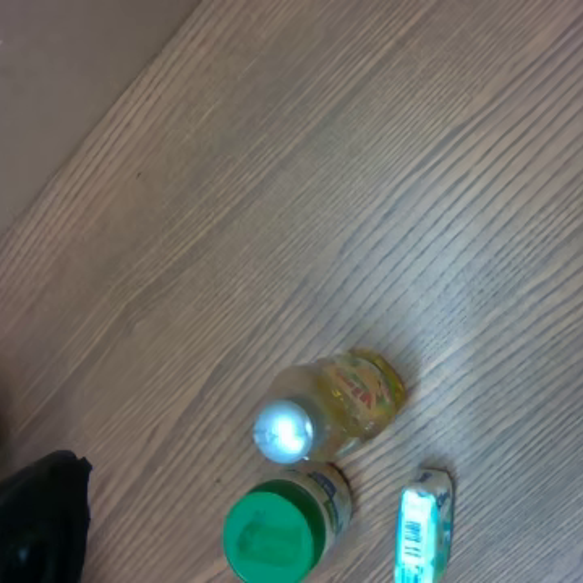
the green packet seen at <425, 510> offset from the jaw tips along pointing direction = 18.1 centimeters.
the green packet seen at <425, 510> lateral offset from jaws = Right by 3.9 centimeters.
